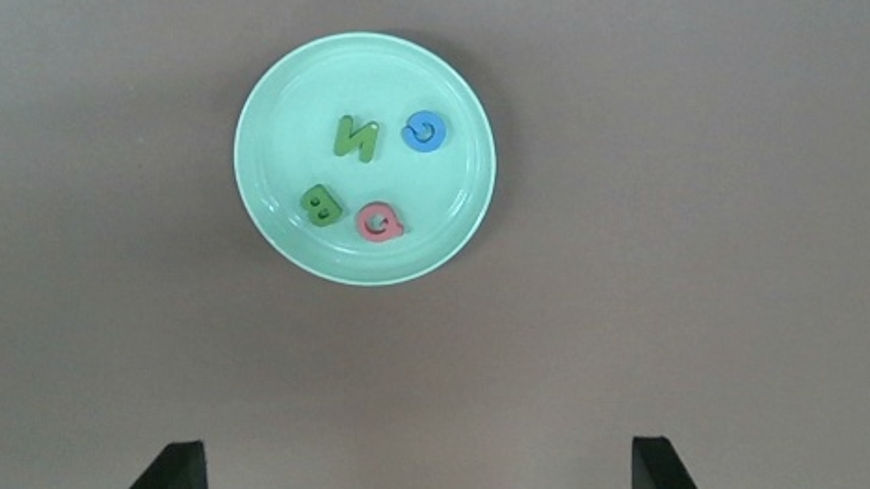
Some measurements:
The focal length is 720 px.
- Estimate depth: the mint green plate at [370, 77]. No need to be exact. Answer in a sentence.
- The camera is 55 cm from the mint green plate at [370, 77].
- From the wrist camera, does the mint green plate at [370, 77] show up left or right of the gripper? Tell me briefly.
- Left, as far as I can tell.
